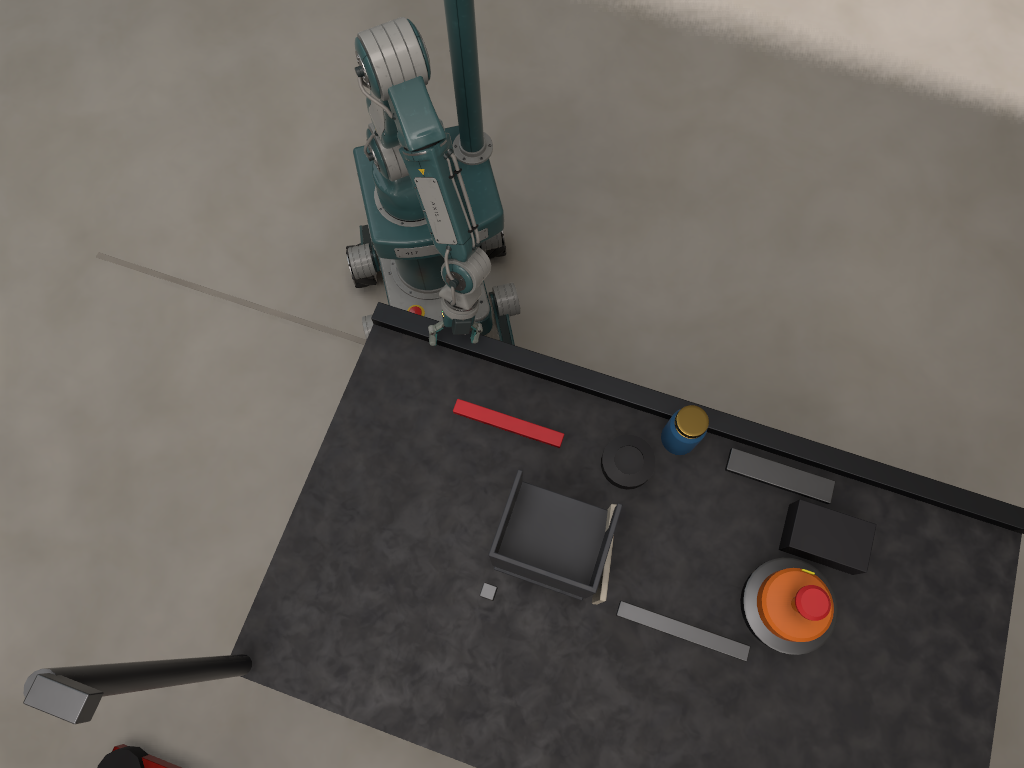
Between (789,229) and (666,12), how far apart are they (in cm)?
97.9

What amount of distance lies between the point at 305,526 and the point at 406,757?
996 millimetres

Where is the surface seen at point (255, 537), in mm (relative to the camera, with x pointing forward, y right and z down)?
(2277, -760, 455)

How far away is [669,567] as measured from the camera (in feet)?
4.63

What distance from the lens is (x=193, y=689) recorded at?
2.15m

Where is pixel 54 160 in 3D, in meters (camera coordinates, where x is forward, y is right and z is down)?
(2.689, -1.601, -0.782)

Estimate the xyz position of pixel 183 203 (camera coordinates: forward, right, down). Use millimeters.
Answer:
(2631, -1125, -618)

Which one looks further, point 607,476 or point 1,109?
point 1,109

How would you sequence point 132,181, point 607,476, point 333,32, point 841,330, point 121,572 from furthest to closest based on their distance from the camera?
point 333,32, point 132,181, point 841,330, point 121,572, point 607,476

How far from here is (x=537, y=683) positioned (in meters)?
1.35

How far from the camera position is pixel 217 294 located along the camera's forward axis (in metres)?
2.52

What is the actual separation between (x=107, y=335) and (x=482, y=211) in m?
1.51

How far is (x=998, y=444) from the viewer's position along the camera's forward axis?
2.35m

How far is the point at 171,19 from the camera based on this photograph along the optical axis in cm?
287.5

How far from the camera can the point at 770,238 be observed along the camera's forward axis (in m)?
2.57

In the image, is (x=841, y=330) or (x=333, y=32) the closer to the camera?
(x=841, y=330)

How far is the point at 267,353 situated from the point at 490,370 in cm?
118.5

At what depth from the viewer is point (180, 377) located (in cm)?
243.5

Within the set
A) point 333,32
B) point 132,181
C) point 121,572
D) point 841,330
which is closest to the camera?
point 121,572

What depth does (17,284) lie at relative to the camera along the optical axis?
2.54m

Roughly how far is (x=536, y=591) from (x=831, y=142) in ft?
6.79

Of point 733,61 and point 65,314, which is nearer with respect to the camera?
point 65,314

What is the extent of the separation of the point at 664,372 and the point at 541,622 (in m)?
1.22
